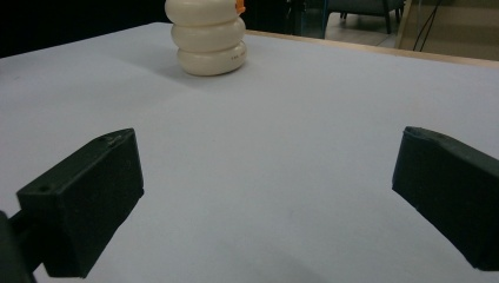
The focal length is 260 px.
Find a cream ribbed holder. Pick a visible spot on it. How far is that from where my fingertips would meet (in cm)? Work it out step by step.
Where the fingertips would meet: pixel (269, 156), depth ≈ 11.2 cm
Cream ribbed holder: pixel (208, 28), depth ≈ 32.0 cm
Ahead = object depth - fingertip depth = 32.0 - 11.2 = 20.8 cm
Right of the fingertips ≈ -5.9 cm
Down from the fingertips ≈ -14.7 cm
Total distance = sqrt(ahead^2 + right^2 + down^2) = sqrt(20.8^2 + (-5.9)^2 + (-14.7)^2) = 26.1 cm
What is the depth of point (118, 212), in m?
0.075
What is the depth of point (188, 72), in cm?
36.2
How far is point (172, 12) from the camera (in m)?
0.317
